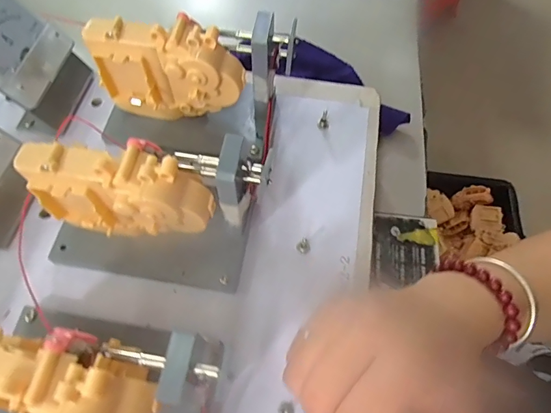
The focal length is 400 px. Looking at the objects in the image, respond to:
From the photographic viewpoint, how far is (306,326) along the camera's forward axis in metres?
0.21

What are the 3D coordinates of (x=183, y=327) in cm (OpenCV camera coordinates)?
(-5.6, 7.3, 24.1)

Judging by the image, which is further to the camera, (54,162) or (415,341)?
(54,162)

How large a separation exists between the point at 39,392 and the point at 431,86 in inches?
67.50

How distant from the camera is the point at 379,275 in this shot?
33.4cm

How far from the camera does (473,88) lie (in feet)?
5.08

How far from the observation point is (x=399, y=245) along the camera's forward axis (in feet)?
1.13

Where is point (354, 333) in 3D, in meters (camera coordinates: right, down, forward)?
(0.035, 0.057, 0.181)

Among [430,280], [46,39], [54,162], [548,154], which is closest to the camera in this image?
[54,162]

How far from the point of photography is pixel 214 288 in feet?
0.83

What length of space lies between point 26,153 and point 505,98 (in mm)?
1695

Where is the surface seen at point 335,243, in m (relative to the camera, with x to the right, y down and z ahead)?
(0.040, 0.025, 0.269)

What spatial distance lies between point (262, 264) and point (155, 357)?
4.11 inches

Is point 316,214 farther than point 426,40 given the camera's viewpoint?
No

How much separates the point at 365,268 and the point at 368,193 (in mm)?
57

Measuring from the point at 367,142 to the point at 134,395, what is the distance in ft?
0.74

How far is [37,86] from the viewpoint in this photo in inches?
11.06

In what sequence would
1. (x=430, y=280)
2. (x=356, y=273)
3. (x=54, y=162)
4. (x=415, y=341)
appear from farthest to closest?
(x=356, y=273), (x=430, y=280), (x=54, y=162), (x=415, y=341)

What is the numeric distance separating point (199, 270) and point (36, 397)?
0.12 meters

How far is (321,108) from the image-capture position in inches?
12.64

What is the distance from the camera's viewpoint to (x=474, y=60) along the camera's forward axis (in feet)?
5.01

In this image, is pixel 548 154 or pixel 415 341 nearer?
pixel 415 341

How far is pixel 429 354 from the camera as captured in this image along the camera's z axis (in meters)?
0.17
